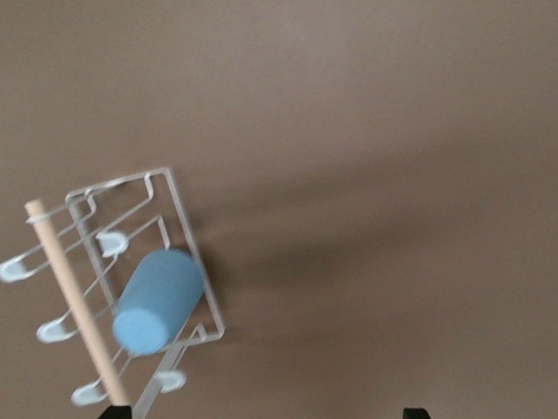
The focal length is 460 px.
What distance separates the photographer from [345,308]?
57.7cm

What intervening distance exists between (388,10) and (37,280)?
21.07 inches

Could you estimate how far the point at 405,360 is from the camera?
590mm

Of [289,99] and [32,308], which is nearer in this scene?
[289,99]

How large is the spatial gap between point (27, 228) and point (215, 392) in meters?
0.33

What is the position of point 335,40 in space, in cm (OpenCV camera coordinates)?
(6.1, -17.8, 49.6)

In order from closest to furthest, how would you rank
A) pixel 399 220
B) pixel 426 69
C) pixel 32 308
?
pixel 426 69 → pixel 399 220 → pixel 32 308

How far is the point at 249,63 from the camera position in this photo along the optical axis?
0.51 metres

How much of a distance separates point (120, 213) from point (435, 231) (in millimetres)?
382

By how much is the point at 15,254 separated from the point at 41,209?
0.24 metres

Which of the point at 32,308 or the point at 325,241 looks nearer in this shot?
the point at 325,241

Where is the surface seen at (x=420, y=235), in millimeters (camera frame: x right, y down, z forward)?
(171, 32, 544)

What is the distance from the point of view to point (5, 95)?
21.26 inches

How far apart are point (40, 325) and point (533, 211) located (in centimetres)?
64.7

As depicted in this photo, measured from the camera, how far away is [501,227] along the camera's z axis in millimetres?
533

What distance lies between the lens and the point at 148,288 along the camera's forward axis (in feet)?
1.54

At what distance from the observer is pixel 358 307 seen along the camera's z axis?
575 millimetres

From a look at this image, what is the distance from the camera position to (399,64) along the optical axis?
19.56 inches

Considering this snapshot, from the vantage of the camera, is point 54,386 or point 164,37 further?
point 54,386

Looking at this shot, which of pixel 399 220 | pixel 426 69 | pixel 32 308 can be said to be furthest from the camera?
pixel 32 308

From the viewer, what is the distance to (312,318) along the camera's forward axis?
1.916 ft

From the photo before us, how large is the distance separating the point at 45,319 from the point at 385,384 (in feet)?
1.53

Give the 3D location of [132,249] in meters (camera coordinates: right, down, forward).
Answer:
(-0.182, 0.051, 0.578)
